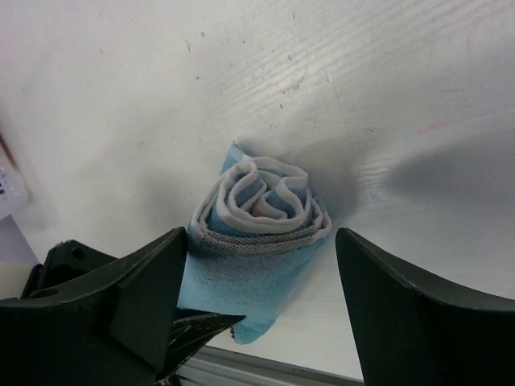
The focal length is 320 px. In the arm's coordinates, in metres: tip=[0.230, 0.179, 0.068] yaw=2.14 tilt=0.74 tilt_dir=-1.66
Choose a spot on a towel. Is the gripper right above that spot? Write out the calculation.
Towel: pixel (260, 225)
Spot straight below the gripper: (261, 236)
Offset right in the picture ≈ 0.002 m
Offset up in the picture ≈ 0.008 m
Picture right, in the arm's axes = (cos(yaw), sin(yaw)) = (cos(2.14), sin(2.14)) = (-0.539, 0.842)
Picture up, in the arm's axes = (-sin(yaw), cos(yaw)) = (-0.842, -0.539)
Move = offset right × picture right + offset up × picture up = 0.002 × (-0.539, 0.842) + 0.008 × (-0.842, -0.539) = (-0.008, -0.003) m
Target = tip + move = (0.230, 0.179) + (-0.008, -0.003) = (0.222, 0.176) m
Length of the move = √((-0.008)² + (-0.003)²) = 0.009 m
Lined up (within 0.02 m)? 0.009 < 0.02, so yes
